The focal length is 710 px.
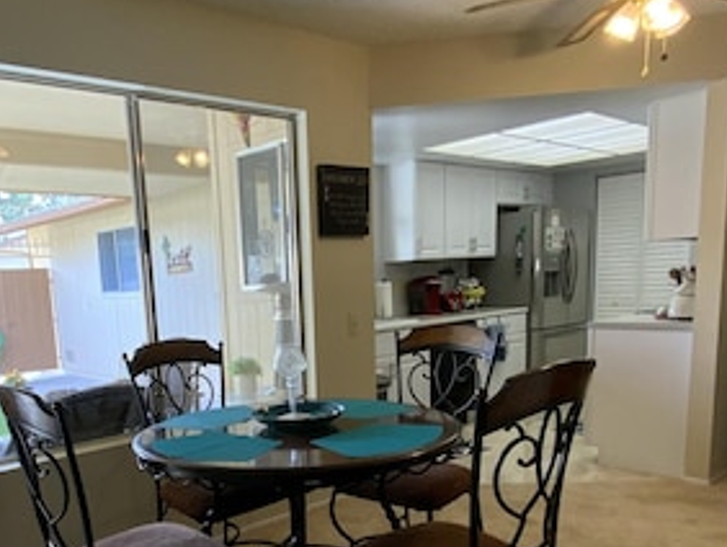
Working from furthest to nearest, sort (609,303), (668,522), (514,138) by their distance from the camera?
(609,303)
(514,138)
(668,522)

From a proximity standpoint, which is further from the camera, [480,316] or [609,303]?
[609,303]

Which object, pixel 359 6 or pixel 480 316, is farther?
pixel 480 316

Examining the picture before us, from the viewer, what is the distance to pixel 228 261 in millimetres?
4156

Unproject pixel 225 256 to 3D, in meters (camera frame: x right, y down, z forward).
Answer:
(-0.82, -0.08, 4.15)

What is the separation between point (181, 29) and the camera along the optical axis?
3200mm

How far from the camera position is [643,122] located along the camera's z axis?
16.4 ft

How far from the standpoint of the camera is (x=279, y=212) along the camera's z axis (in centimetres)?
392

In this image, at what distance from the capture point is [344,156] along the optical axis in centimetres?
394

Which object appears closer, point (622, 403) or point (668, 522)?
point (668, 522)

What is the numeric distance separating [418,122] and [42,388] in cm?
273

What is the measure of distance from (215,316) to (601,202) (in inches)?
193

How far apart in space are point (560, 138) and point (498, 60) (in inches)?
76.7

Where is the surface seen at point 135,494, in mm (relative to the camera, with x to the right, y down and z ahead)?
(-1009, 969, 2925)

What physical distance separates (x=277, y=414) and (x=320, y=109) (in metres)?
1.97

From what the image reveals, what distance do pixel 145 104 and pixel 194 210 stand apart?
2.55ft

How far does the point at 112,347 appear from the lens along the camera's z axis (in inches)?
128

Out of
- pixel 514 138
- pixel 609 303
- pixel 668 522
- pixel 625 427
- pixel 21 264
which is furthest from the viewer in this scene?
pixel 609 303

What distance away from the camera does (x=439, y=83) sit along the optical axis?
4092 millimetres

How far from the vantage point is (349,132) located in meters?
3.97

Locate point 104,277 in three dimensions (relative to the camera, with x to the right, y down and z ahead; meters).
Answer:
(-1.22, 0.02, 3.25)

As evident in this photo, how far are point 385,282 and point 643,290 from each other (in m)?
2.82

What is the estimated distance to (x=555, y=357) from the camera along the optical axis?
7168mm
